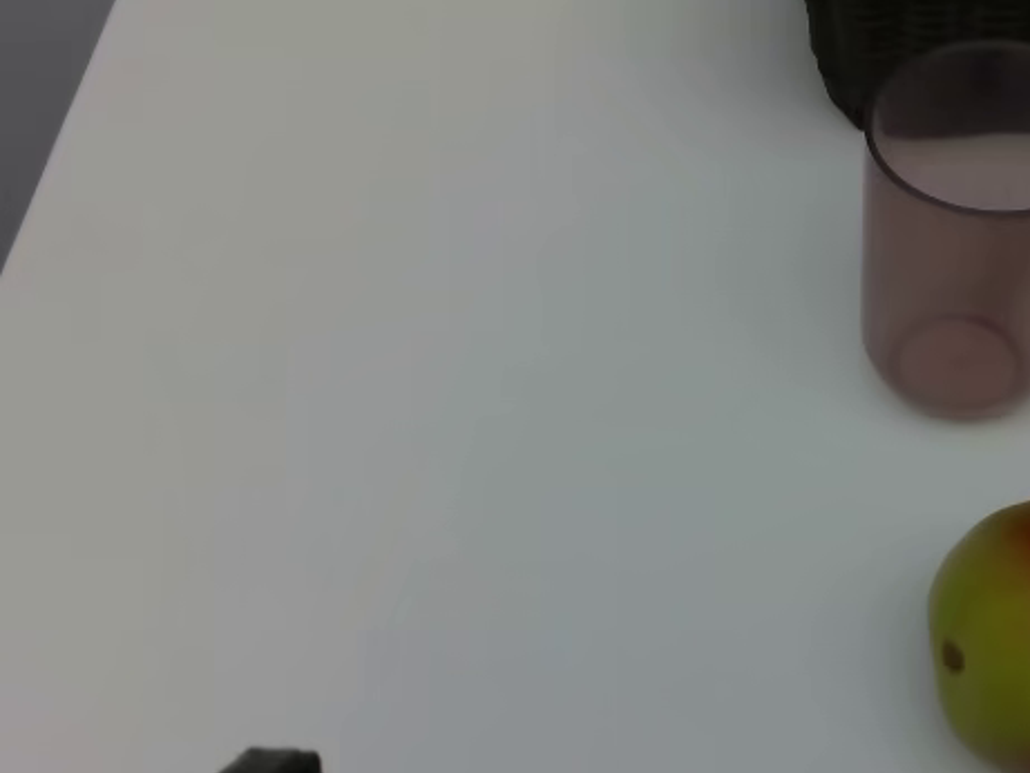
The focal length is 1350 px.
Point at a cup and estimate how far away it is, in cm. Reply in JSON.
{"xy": [999, 139], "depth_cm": 34.4}
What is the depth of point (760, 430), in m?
0.372
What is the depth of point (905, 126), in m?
0.337
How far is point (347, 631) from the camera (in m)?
0.342
